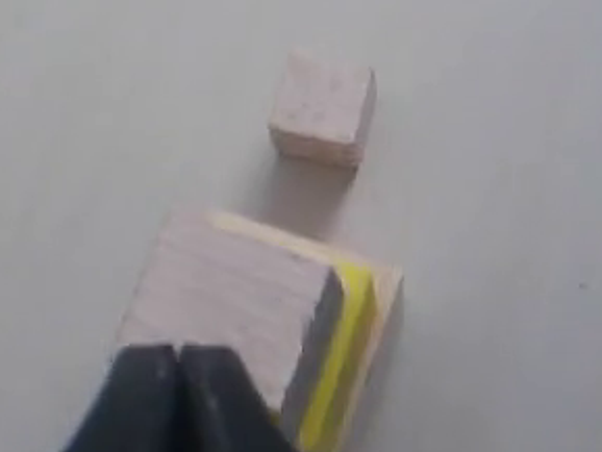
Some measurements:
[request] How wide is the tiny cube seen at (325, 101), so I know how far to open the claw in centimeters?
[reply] 4.3cm
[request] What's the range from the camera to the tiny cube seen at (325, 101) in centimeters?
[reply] 44.9cm
